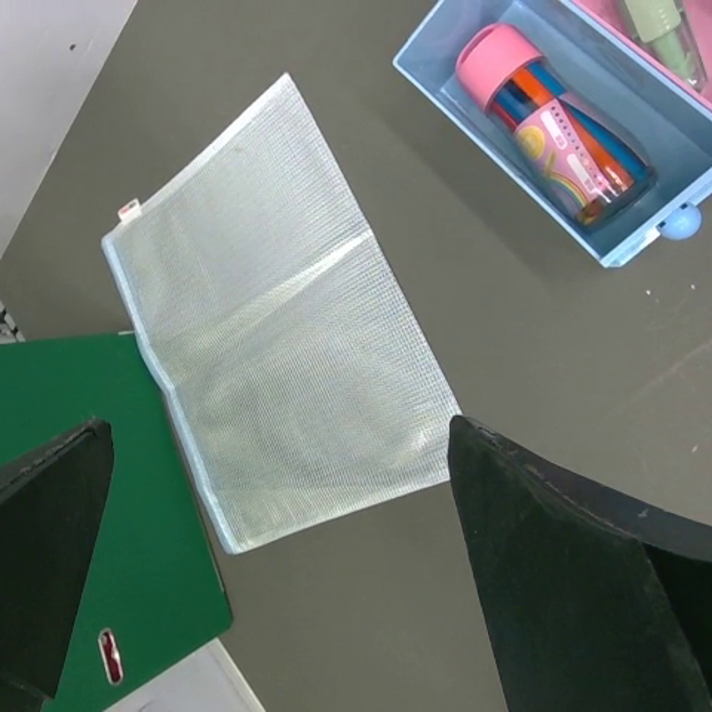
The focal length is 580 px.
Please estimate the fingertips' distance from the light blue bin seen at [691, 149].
30.5 centimetres

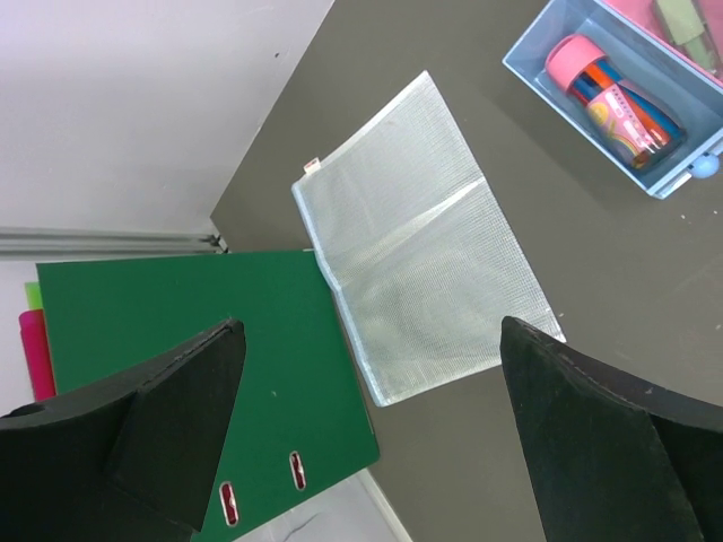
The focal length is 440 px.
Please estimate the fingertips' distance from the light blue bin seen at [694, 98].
36.0 centimetres

